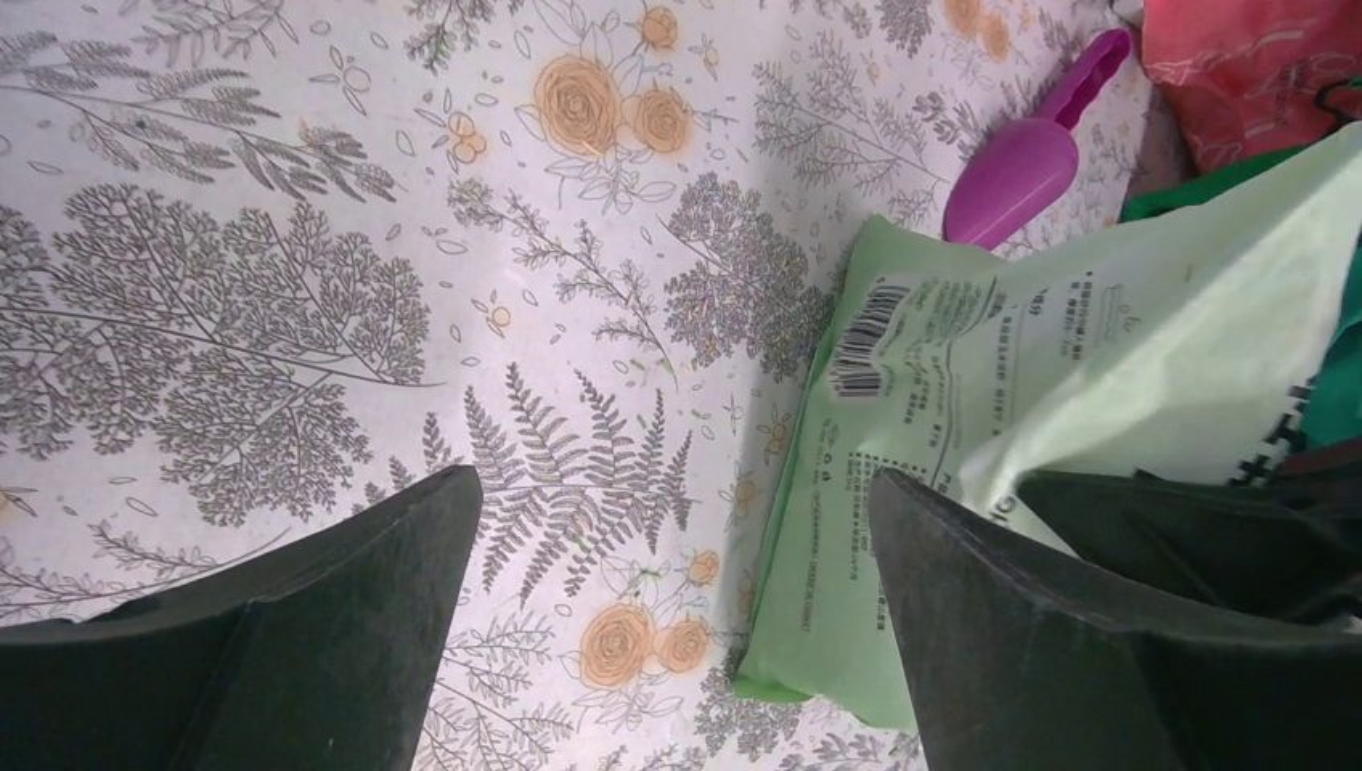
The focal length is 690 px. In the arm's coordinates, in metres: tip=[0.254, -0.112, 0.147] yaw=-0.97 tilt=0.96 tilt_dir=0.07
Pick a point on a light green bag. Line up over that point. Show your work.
Light green bag: at (1109, 357)
Going straight down, the gripper lands at: (457, 413)
Gap right in the image: about 0.170 m
Gap up in the image: about 0.024 m
Image right, in the arm's axes = (cos(yaw), sin(yaw)) = (cos(-0.97), sin(-0.97)) = (0.565, -0.825)
Image up, in the arm's axes = (-sin(yaw), cos(yaw)) = (0.825, 0.565)
Move = gap right * image right + gap up * image up = 0.170 * (0.565, -0.825) + 0.024 * (0.825, 0.565) = (0.116, -0.127) m
Goal = tip + move = (0.254, -0.112) + (0.116, -0.127) = (0.370, -0.239) m
Length of the move = sqrt(0.116^2 + (-0.127)^2) = 0.172 m
Lined up before moving (within 0.02 m)? 0.172 >= 0.02, so no
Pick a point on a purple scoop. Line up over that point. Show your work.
Purple scoop: at (1019, 175)
Going straight down, the gripper lands at: (457, 413)
Gap right in the image: about 0.345 m
Gap up in the image: about 0.131 m
Image right, in the arm's axes = (cos(yaw), sin(yaw)) = (cos(-0.97), sin(-0.97)) = (0.565, -0.825)
Image up, in the arm's axes = (-sin(yaw), cos(yaw)) = (0.825, 0.565)
Move = gap right * image right + gap up * image up = 0.345 * (0.565, -0.825) + 0.131 * (0.825, 0.565) = (0.303, -0.211) m
Goal = tip + move = (0.254, -0.112) + (0.303, -0.211) = (0.557, -0.323) m
Length of the move = sqrt(0.303^2 + (-0.211)^2) = 0.369 m
Lined up before moving (within 0.02 m)? 0.369 >= 0.02, so no
